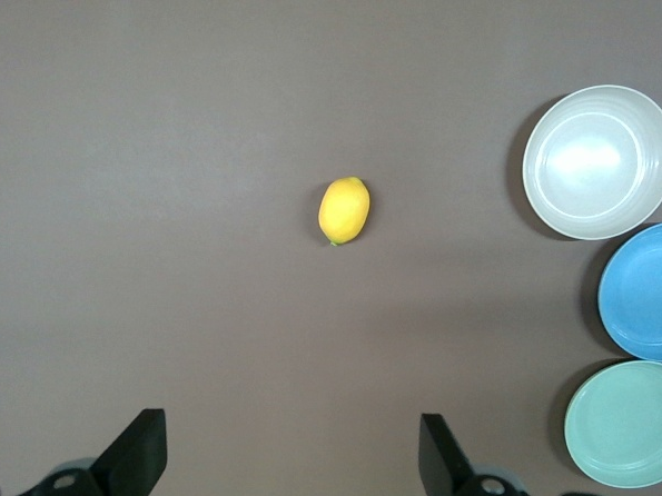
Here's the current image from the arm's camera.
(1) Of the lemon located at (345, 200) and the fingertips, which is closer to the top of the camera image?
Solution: the lemon located at (345, 200)
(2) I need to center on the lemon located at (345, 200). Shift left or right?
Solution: right
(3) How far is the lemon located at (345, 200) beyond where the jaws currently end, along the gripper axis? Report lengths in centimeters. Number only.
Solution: 38.6
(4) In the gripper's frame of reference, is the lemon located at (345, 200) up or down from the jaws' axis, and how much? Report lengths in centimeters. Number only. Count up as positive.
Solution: 11.7
